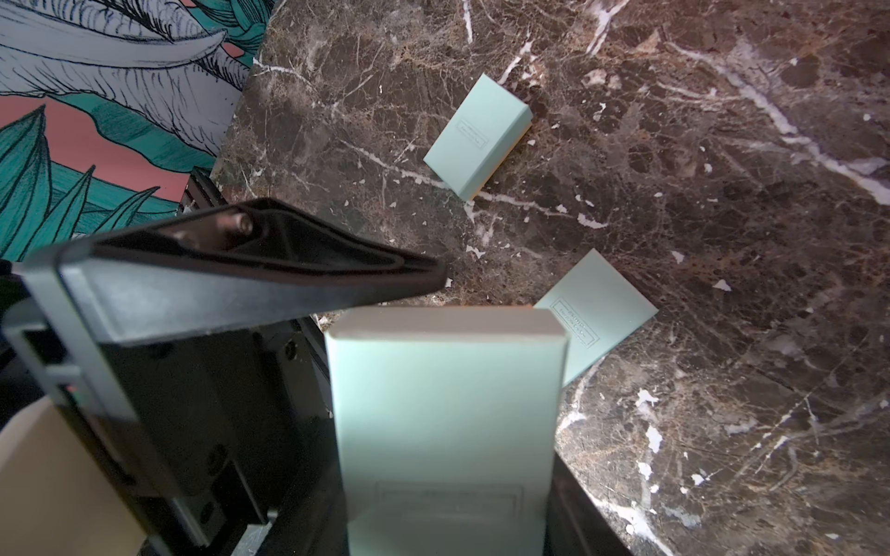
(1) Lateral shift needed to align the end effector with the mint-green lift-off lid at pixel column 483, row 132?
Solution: Just about 0.032 metres to the right.
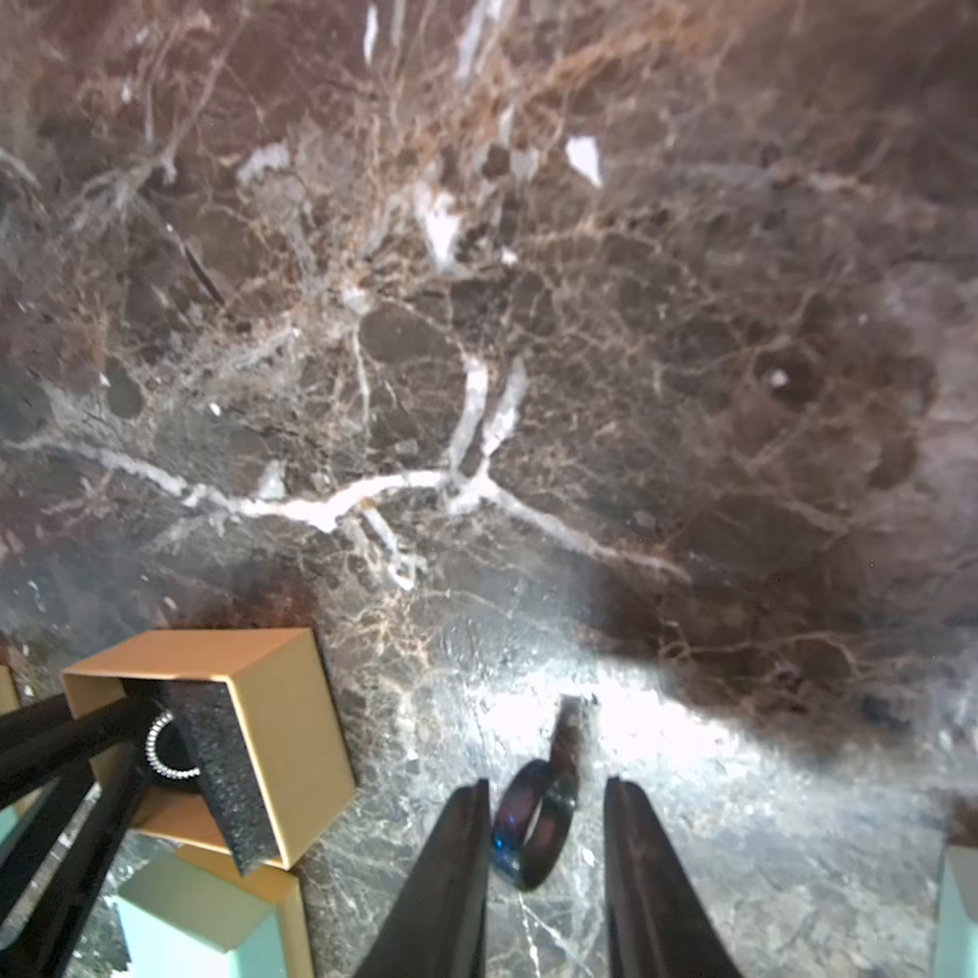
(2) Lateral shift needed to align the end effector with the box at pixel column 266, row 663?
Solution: Just about 0.068 metres to the left.
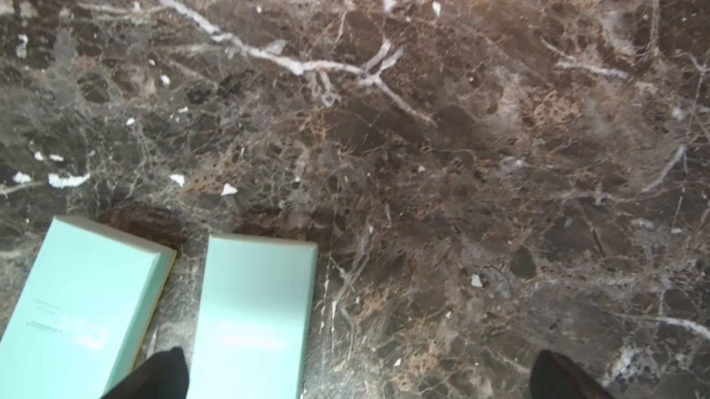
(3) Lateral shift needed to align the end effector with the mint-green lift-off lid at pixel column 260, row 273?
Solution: Just about 0.047 metres to the left.
